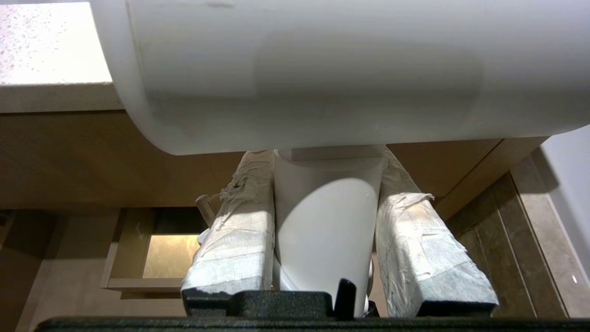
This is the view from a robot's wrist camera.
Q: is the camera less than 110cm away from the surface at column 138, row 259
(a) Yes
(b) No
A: a
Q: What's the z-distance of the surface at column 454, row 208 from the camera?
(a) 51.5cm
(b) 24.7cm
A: a
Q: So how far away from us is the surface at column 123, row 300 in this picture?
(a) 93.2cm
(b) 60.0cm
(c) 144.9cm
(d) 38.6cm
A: b
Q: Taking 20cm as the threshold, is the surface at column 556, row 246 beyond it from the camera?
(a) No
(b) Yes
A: b
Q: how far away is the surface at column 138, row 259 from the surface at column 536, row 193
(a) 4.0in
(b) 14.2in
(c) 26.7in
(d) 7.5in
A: c
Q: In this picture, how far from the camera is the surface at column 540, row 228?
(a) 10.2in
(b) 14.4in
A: b
